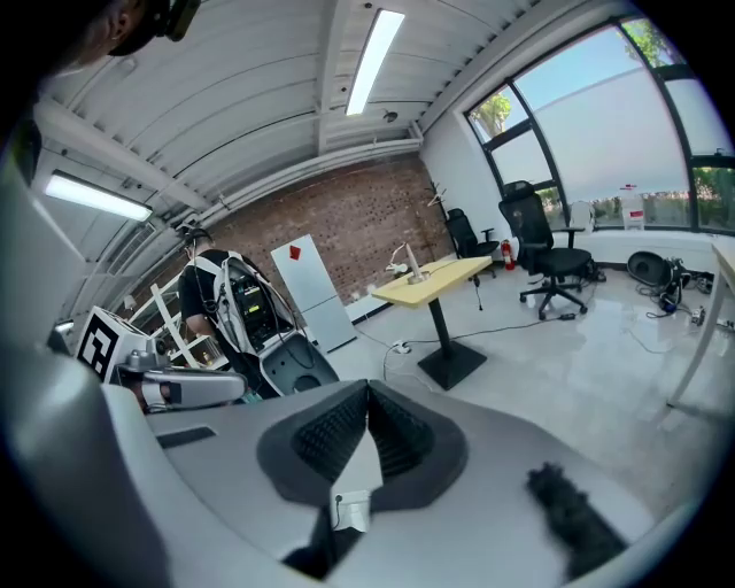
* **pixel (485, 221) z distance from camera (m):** 2.46
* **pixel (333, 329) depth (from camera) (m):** 2.24
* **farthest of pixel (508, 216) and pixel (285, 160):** pixel (285, 160)
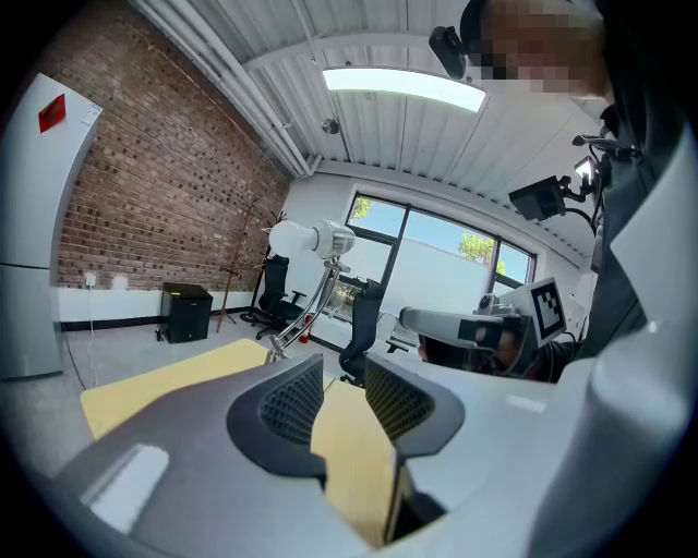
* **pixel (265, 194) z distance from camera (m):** 2.28
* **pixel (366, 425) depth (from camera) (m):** 0.37
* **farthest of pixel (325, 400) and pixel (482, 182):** pixel (482, 182)
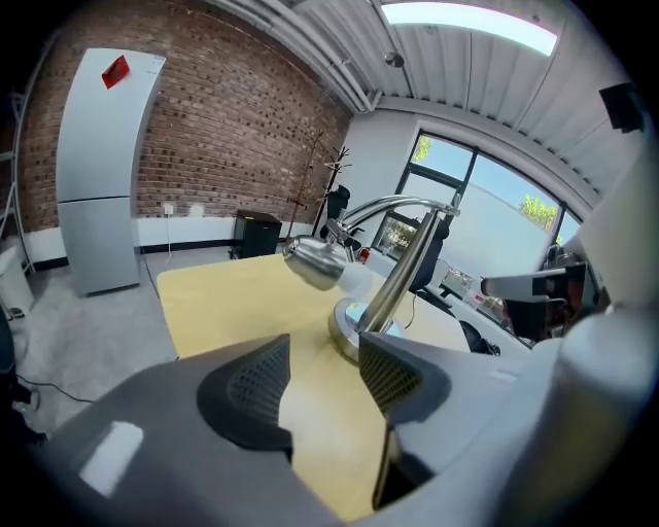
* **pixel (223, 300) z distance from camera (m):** 0.23
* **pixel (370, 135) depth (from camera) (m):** 2.14
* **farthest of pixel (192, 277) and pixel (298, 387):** pixel (192, 277)
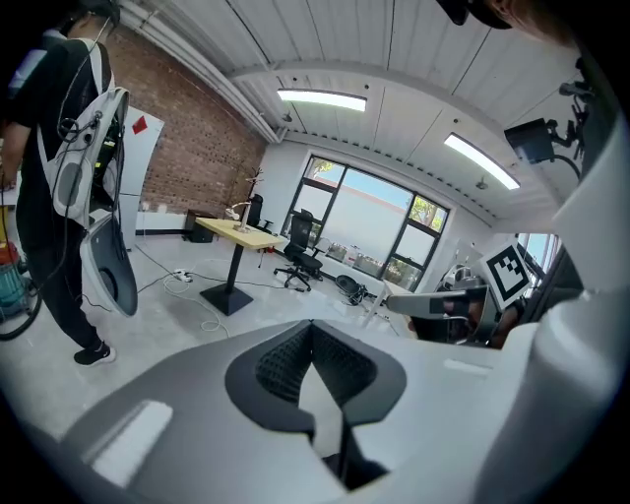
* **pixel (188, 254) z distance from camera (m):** 1.77
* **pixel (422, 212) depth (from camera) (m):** 2.91
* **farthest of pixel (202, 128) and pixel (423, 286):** pixel (423, 286)
